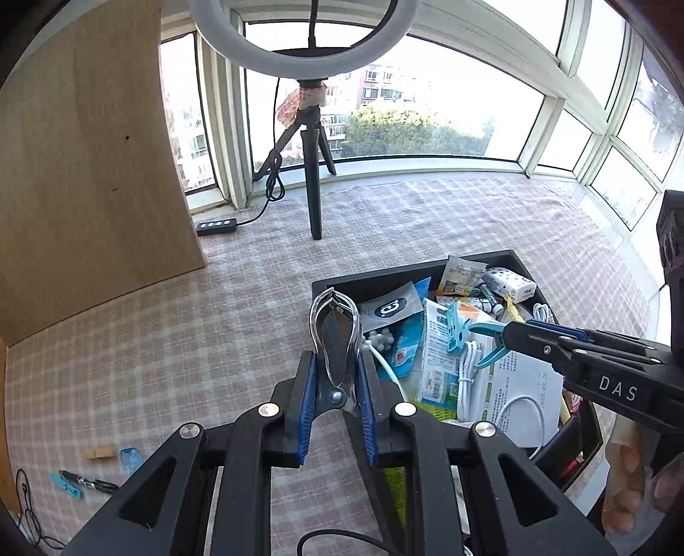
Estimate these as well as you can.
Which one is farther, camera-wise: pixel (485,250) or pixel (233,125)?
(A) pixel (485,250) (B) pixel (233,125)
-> A
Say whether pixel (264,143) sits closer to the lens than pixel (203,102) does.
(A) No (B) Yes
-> A
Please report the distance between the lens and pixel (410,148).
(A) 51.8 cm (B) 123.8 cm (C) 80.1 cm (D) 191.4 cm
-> A
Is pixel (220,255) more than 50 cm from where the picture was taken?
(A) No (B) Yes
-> A
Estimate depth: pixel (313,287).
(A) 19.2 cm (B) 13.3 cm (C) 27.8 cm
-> C
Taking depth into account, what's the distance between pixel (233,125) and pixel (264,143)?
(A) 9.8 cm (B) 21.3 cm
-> A
